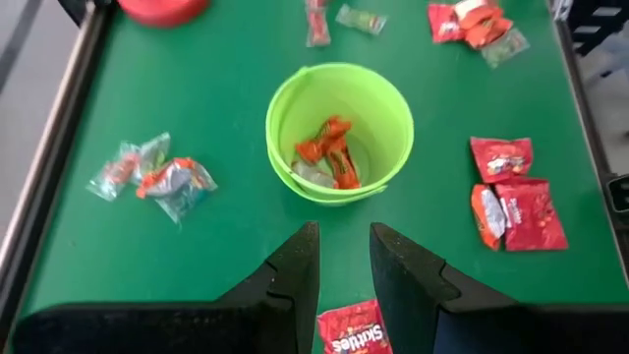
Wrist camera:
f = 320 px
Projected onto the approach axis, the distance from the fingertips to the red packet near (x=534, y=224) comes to 25.7 centimeters.
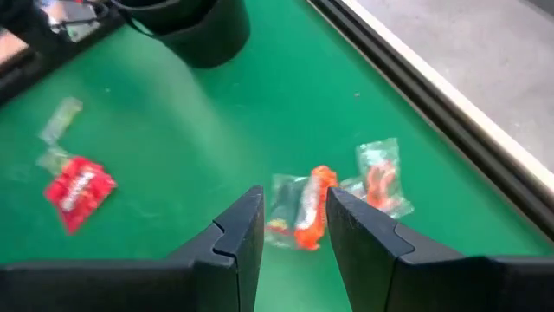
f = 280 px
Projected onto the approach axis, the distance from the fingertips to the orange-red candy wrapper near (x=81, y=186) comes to 21.9 centimeters.
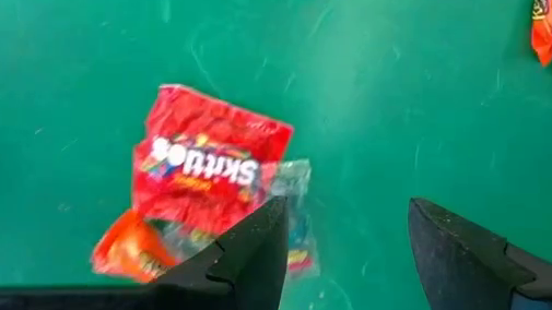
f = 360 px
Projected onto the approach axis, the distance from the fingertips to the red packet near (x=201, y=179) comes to 8.5 centimeters.
